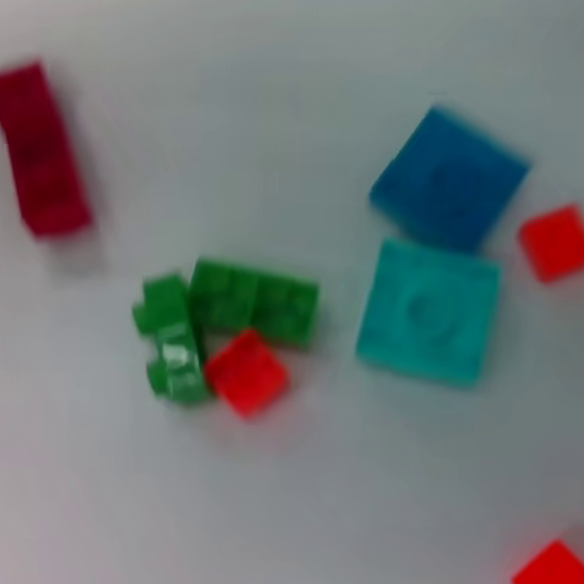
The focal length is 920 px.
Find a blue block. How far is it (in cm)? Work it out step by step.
Location: (448, 182)
Edges: (413, 235), (480, 133)
Span in the image = sqrt((480 - 413)^2 + (235 - 133)^2) = 122 px
True span ≈ 3.5 cm
Distance from the camera = focal length * true span / span in the image = 920 * 3.5 / 122 = 26.4 cm
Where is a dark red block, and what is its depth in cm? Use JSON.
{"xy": [54, 211], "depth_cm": 23.9}
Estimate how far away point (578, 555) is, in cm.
22.7
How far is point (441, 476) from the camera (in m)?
0.231
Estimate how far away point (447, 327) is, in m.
0.233
